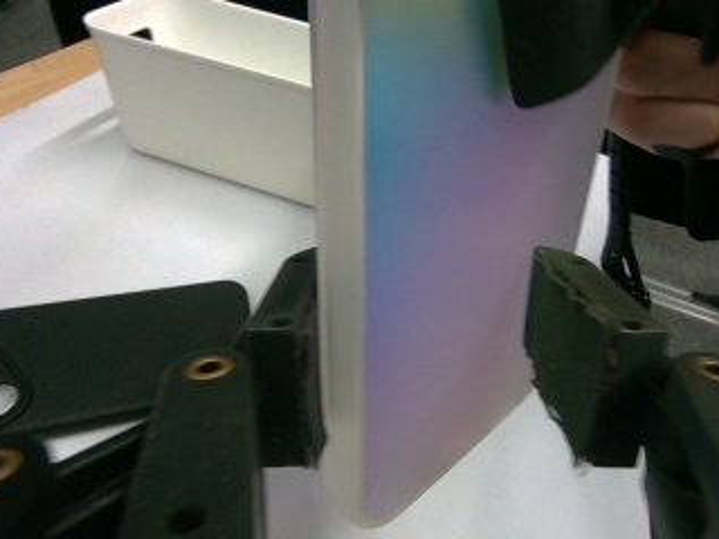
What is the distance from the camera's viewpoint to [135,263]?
11.97 inches

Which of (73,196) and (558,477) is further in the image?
(73,196)

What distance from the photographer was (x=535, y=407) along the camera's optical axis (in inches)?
10.11

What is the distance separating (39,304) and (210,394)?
0.800 feet

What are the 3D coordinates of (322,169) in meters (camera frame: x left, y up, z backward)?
(0.006, 0.016, -0.080)

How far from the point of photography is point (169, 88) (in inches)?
12.88

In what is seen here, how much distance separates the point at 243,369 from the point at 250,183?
0.995 feet

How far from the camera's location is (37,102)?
1.391ft

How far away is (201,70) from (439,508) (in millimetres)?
282

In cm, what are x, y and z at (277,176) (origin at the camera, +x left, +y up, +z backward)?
(5.7, 6.6, -34.7)

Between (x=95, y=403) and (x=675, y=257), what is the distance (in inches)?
63.55

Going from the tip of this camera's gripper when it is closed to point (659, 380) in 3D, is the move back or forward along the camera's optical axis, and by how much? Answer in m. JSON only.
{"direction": "back", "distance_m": 0.041}

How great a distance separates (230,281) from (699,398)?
0.258m

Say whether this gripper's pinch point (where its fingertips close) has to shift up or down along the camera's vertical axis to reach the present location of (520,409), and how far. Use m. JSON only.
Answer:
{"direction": "down", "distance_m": 0.067}

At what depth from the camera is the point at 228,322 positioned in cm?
26.7

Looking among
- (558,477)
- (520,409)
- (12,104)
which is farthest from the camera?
(12,104)

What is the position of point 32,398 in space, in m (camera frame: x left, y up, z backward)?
(0.146, -0.058, -0.226)

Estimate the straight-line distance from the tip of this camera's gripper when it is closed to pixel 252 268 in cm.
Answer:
21.6

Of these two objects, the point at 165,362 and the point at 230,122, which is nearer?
the point at 165,362

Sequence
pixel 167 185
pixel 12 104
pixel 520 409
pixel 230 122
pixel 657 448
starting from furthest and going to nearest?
pixel 12 104 > pixel 167 185 > pixel 230 122 > pixel 520 409 > pixel 657 448

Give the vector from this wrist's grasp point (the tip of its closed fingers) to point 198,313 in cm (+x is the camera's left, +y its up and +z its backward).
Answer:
(10.3, -1.6, -15.7)

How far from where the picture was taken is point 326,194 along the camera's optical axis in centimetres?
8.1

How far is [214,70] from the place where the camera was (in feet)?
1.000

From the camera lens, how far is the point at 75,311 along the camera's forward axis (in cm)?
26.2

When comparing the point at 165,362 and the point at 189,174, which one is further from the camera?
the point at 189,174

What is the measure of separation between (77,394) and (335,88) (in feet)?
0.707

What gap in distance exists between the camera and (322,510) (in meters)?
0.213
